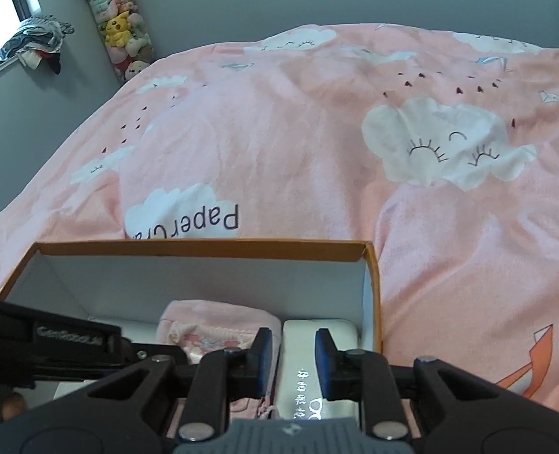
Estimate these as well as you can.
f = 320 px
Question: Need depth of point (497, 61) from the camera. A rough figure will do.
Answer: About 51 centimeters from the camera.

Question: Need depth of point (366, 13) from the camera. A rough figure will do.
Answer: About 140 centimeters from the camera.

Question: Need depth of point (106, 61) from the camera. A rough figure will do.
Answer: About 165 centimeters from the camera.

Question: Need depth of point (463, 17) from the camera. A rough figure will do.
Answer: About 124 centimeters from the camera.

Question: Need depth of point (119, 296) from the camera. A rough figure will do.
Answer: About 28 centimeters from the camera.

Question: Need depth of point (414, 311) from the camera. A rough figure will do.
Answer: About 20 centimeters from the camera.

